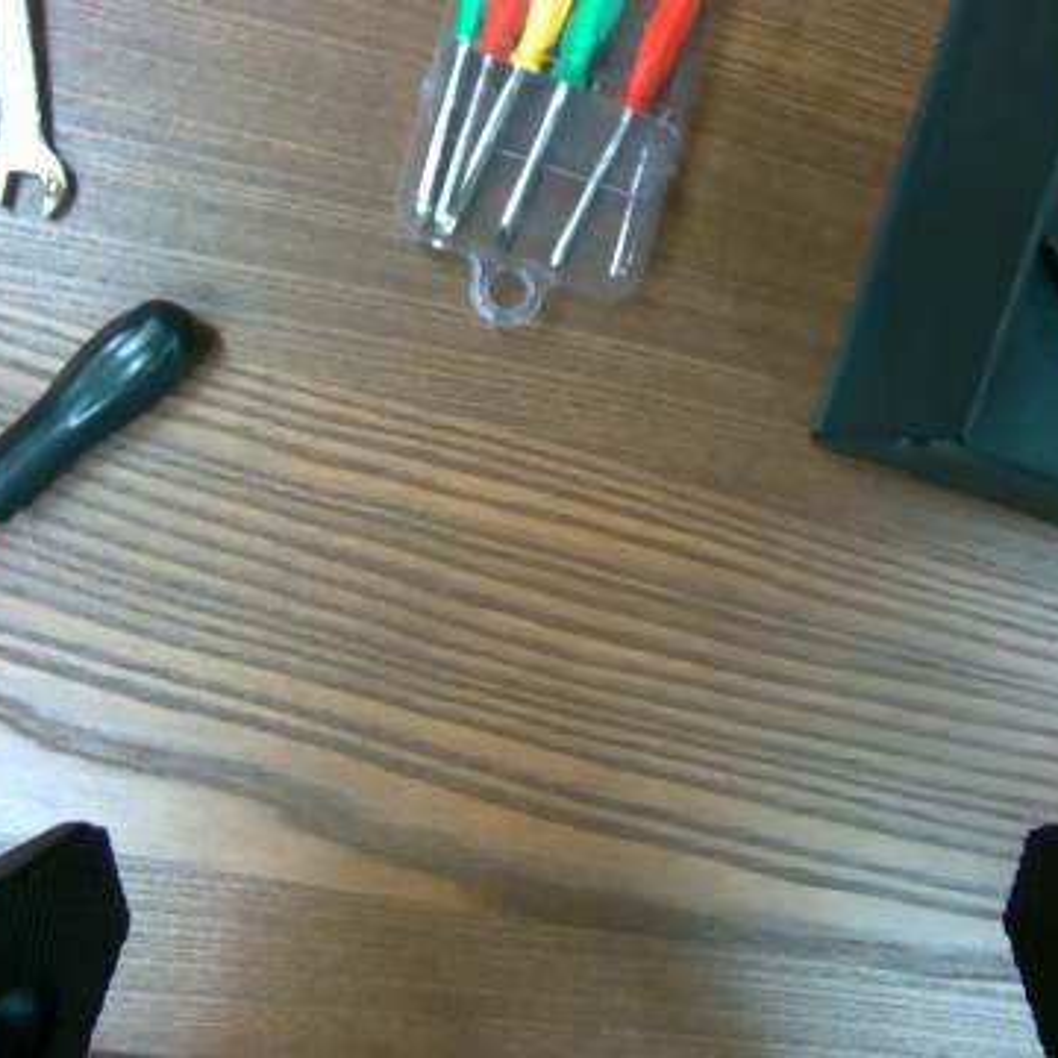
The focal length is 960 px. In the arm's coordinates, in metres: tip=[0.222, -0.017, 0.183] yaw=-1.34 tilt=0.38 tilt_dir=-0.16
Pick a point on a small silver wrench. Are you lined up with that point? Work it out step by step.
Small silver wrench: at (22, 157)
Spot straight below the gripper: (472, 571)
Gap right in the image ≈ -0.121 m
Gap up in the image ≈ 0.114 m
Image right, in the arm's axes = (cos(yaw), sin(yaw)) = (cos(-1.34), sin(-1.34)) = (0.229, -0.973)
Image up, in the arm's axes = (-sin(yaw), cos(yaw)) = (0.973, 0.229)
Move = gap right · image right + gap up · image up = -0.121 · (0.229, -0.973) + 0.114 · (0.973, 0.229) = (0.083, 0.144) m
Goal = tip + move = (0.222, -0.017) + (0.083, 0.144) = (0.305, 0.127) m
Distance to move = √(0.083² + 0.144²) = 0.166 m
Lined up (within 0.02 m)? 0.166 ≥ 0.02, so no
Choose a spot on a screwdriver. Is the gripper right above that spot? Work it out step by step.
Screwdriver: at (139, 354)
Spot straight below the gripper: (472, 571)
Gap right in the image ≈ -0.089 m
Gap up in the image ≈ 0.062 m
Image right, in the arm's axes = (cos(yaw), sin(yaw)) = (cos(-1.34), sin(-1.34)) = (0.229, -0.973)
Image up, in the arm's axes = (-sin(yaw), cos(yaw)) = (0.973, 0.229)
Move = gap right · image right + gap up · image up = -0.089 · (0.229, -0.973) + 0.062 · (0.973, 0.229) = (0.040, 0.101) m
Goal = tip + move = (0.222, -0.017) + (0.040, 0.101) = (0.262, 0.084) m
Distance to move = √(0.040² + 0.101²) = 0.109 m
Lined up (within 0.02 m)? 0.109 ≥ 0.02, so no
